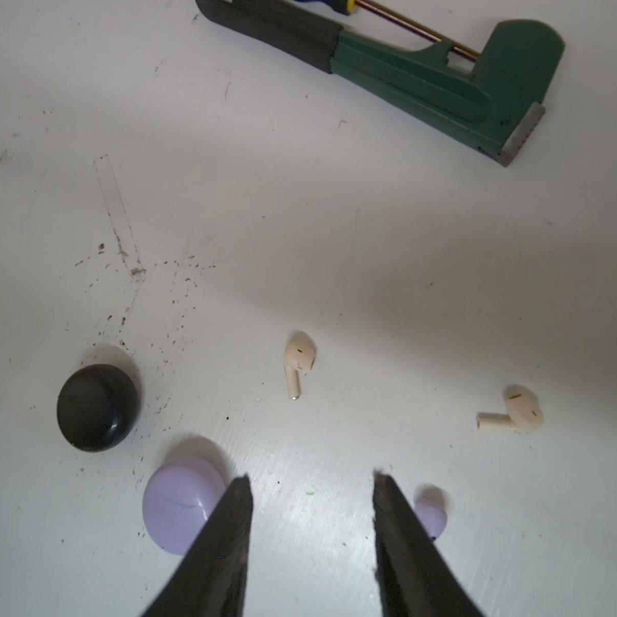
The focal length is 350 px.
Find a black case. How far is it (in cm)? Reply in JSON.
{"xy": [97, 410], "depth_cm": 20.6}
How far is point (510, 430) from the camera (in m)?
0.183
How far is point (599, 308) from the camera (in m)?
0.181
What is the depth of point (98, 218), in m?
0.239
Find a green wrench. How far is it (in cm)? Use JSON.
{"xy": [436, 80], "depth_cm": 18.4}
